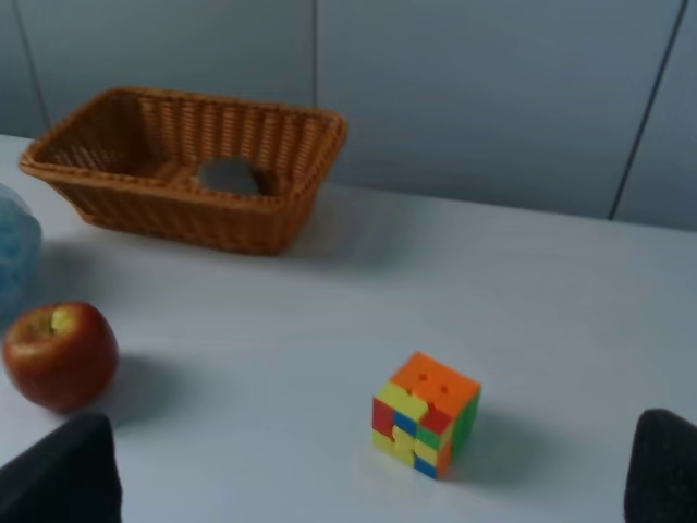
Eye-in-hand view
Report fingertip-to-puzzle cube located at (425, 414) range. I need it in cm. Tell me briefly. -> The gap is 32.4 centimeters.
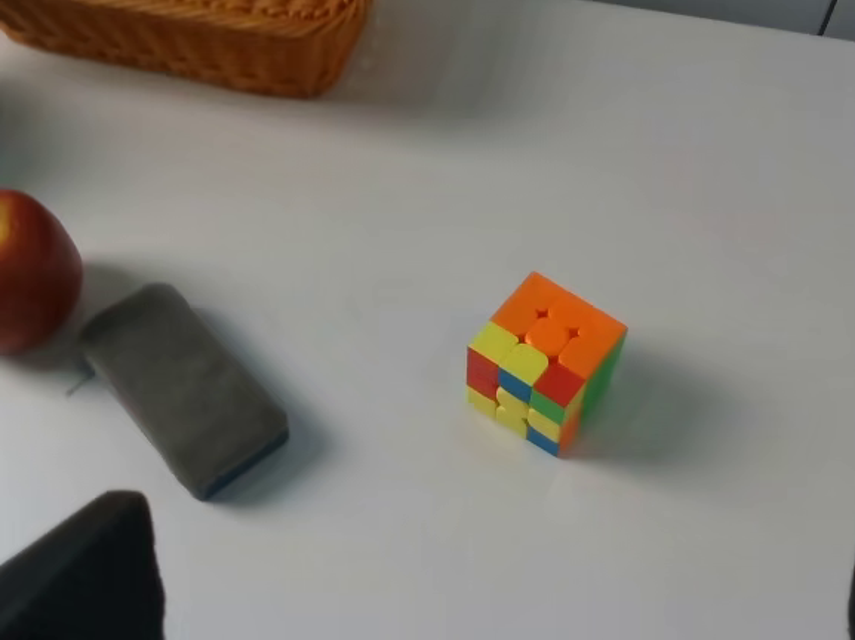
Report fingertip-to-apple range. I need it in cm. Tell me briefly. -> The gap is 37.8 centimeters.
